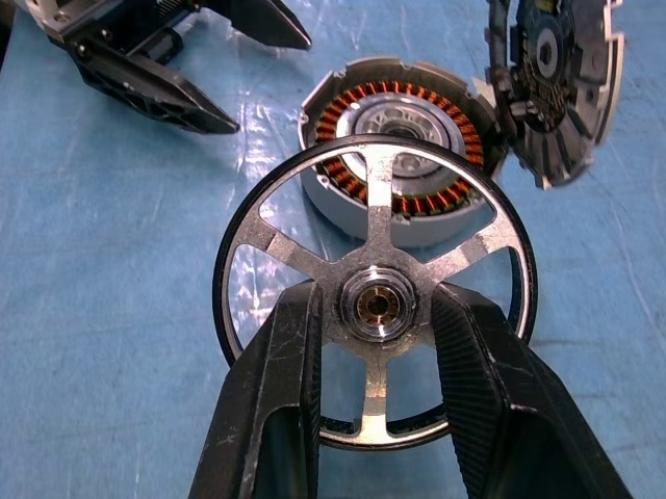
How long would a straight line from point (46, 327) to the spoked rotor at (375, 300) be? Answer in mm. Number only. 146
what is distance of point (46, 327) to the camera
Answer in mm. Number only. 168
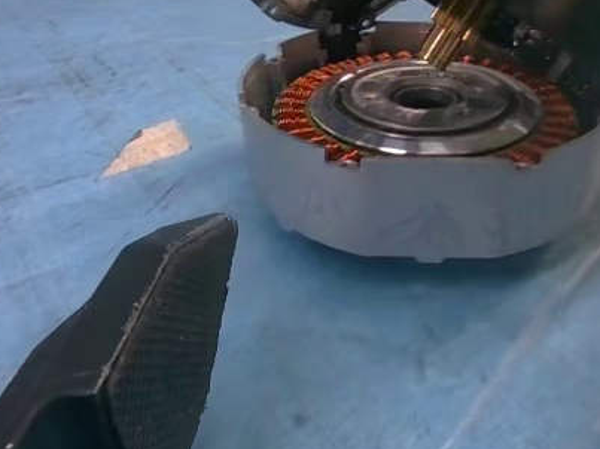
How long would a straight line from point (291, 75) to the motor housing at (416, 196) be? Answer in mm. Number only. 69
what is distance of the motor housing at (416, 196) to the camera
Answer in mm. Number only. 114
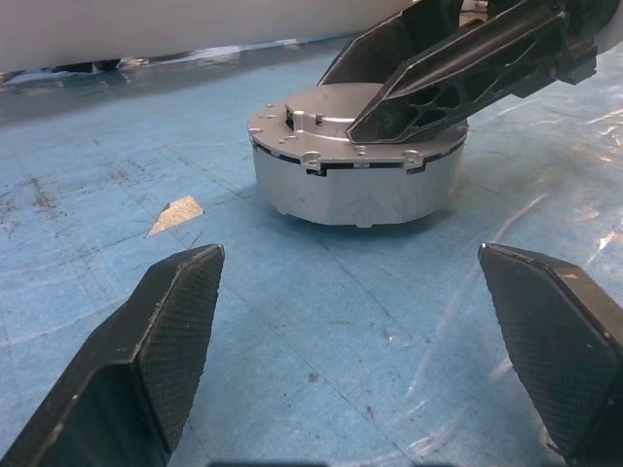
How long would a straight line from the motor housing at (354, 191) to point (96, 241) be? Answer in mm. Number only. 119
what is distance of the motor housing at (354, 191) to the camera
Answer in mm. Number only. 137
